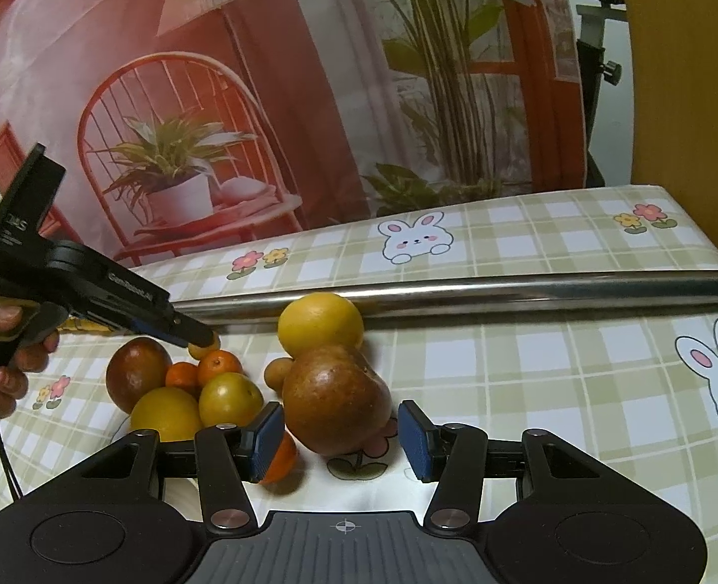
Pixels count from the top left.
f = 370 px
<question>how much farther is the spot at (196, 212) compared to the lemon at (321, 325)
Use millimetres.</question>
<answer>407 millimeters.</answer>
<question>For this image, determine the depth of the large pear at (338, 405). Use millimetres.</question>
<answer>185 millimeters.</answer>
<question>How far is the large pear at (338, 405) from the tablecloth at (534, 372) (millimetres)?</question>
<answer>129 millimeters.</answer>
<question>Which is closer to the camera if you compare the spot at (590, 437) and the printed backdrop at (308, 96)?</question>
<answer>The spot at (590, 437).</answer>
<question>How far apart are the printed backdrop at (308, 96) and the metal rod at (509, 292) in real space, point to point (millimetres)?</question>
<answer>431 millimeters.</answer>
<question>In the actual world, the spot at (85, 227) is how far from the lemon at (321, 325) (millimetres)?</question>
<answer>741 millimeters.</answer>
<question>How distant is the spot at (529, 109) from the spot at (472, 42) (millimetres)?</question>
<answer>131 millimeters.</answer>
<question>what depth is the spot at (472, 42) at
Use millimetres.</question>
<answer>425 millimeters.</answer>
